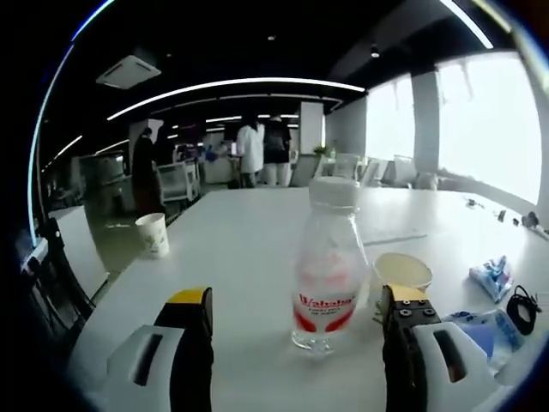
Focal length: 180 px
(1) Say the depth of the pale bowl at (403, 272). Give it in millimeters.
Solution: Approximately 172 millimeters.
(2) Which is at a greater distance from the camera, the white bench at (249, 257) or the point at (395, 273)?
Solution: The farther one is the white bench at (249, 257).
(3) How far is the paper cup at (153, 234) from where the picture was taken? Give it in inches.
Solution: Close to 11.2 inches.
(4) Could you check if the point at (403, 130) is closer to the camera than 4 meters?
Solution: yes
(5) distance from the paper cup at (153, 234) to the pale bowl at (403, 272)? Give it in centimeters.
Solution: Around 41.9 centimeters.
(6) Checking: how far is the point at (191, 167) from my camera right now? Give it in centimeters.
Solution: Close to 282.1 centimeters.
